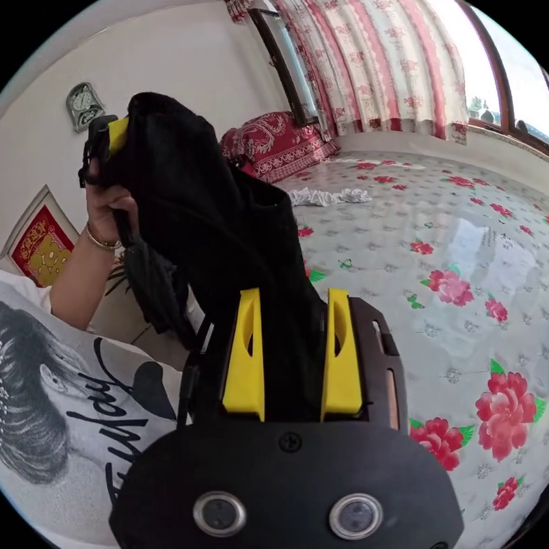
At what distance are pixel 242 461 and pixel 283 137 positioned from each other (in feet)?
6.349

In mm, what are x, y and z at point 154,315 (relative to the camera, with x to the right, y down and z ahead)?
(-549, 173, 762)

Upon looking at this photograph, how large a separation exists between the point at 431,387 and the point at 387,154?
72.17 inches

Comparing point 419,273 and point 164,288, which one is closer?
point 419,273

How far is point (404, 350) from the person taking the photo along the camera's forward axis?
0.331 meters

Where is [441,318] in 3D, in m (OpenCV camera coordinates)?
(0.398, 0.094, 0.343)

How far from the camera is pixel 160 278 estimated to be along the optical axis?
0.644 meters

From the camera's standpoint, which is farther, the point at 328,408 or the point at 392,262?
the point at 392,262

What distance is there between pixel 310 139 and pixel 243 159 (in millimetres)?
695

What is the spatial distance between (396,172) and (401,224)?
2.405ft

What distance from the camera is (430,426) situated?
7.89 inches

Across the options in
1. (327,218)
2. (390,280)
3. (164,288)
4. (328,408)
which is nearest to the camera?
(328,408)

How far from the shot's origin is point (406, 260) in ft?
1.668

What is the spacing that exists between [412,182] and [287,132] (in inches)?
46.21

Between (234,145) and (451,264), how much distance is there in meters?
1.770

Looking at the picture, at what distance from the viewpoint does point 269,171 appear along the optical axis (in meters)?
1.524

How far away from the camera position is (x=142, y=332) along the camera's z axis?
2.057 metres

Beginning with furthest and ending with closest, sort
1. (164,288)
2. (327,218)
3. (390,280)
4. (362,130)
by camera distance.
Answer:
(362,130) > (327,218) > (164,288) > (390,280)

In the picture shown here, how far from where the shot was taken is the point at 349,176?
120.3 cm

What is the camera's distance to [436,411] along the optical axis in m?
0.215

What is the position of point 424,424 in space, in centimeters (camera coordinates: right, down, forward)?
(27.3, 26.5, 20.9)

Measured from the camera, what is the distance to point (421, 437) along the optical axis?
0.193m

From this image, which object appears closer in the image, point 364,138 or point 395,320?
point 395,320
